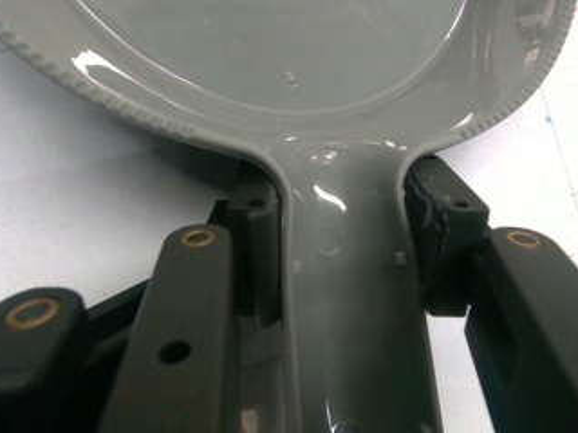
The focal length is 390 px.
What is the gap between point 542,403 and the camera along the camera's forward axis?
54 mm

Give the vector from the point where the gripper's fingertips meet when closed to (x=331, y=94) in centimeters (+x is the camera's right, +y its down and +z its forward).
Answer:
(0.1, -3.2, 0.8)

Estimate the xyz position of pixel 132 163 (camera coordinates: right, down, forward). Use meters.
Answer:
(-0.040, -0.014, 0.104)

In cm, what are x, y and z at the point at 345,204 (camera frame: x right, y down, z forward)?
(1.4, -0.3, 9.5)

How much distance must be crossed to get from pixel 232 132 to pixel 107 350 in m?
0.05

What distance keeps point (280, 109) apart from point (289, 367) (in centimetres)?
6.9

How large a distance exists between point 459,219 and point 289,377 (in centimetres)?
4.8

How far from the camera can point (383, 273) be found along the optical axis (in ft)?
0.29

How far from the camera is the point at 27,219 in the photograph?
0.317ft

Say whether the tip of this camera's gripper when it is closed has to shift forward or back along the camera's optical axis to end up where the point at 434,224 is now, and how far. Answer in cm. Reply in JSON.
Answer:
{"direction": "back", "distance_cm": 2.5}

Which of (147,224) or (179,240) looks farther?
(147,224)

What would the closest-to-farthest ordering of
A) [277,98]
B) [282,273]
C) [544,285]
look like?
[544,285] < [282,273] < [277,98]

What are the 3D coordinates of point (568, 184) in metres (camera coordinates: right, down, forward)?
(0.101, -0.011, 0.135)

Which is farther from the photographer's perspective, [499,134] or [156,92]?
[499,134]

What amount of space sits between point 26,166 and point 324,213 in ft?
0.24

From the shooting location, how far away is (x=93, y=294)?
0.10m

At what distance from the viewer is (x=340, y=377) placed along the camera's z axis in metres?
0.08

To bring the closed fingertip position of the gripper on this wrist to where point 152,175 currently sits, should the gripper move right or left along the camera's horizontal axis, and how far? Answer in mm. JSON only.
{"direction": "left", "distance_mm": 47}

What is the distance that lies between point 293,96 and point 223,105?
0.067 feet

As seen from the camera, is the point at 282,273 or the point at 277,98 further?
the point at 277,98

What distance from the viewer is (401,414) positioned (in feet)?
0.25

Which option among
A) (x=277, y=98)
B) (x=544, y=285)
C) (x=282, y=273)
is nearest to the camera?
(x=544, y=285)

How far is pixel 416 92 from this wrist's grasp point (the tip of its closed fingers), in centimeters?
4.4

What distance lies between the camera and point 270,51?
112 millimetres

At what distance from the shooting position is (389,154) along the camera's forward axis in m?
0.10

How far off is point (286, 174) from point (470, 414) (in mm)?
91

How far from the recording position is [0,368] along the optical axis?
5.1 centimetres
